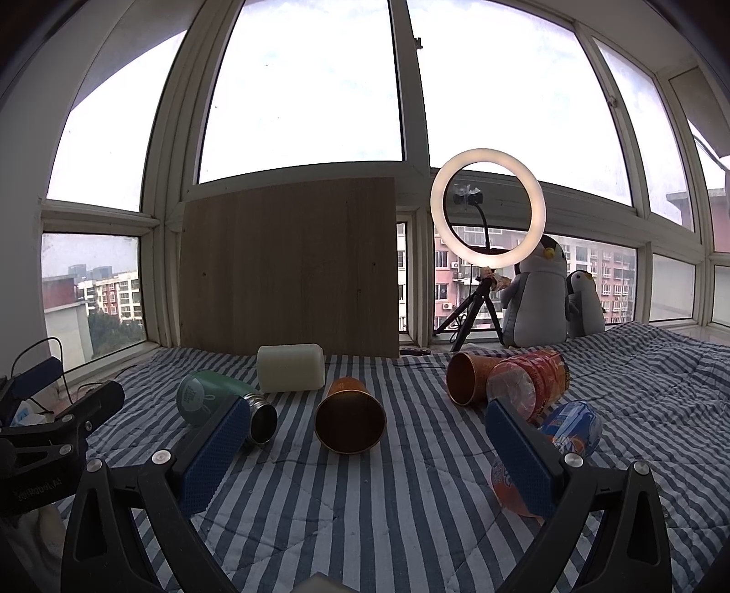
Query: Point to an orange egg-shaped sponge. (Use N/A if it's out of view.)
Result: N/A
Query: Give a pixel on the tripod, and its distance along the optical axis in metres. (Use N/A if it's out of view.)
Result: [486, 205], 0.591 metres
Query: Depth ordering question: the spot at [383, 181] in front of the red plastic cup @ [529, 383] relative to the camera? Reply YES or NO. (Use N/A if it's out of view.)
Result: NO.
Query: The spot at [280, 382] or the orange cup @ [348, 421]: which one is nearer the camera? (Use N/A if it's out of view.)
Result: The orange cup @ [348, 421] is closest.
